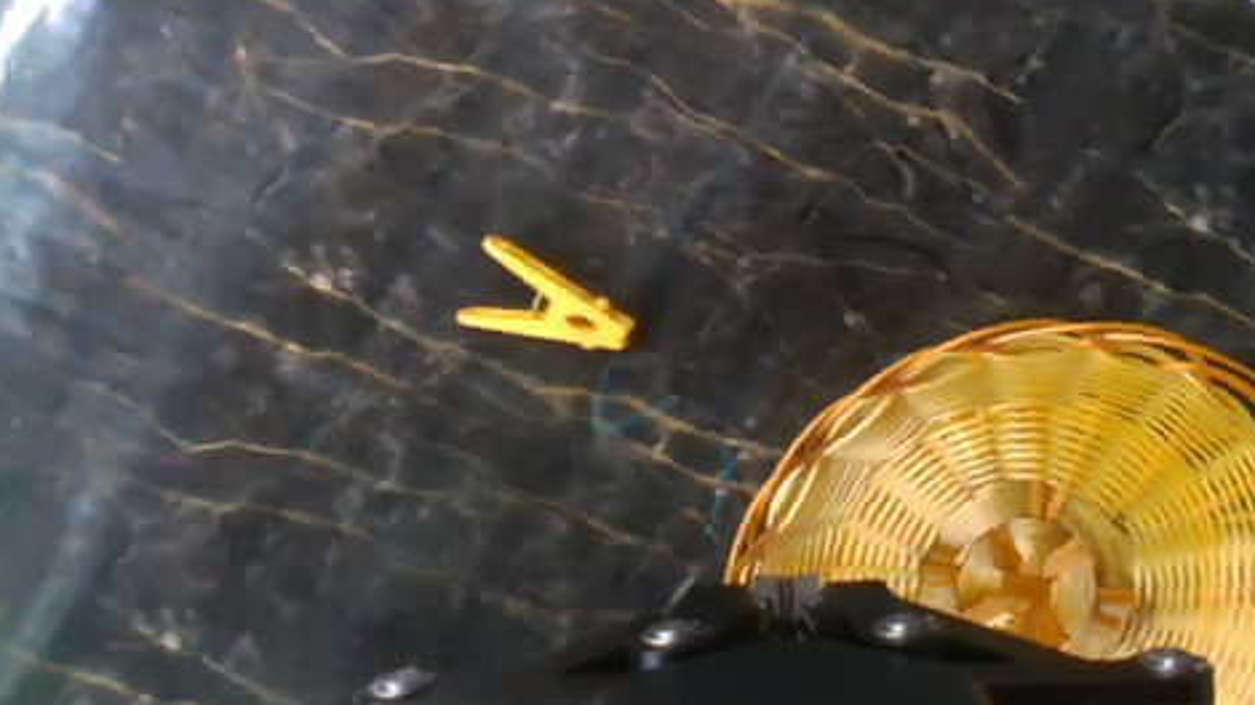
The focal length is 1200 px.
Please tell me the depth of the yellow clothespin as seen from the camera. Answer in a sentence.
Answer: The depth is 40.0 cm.
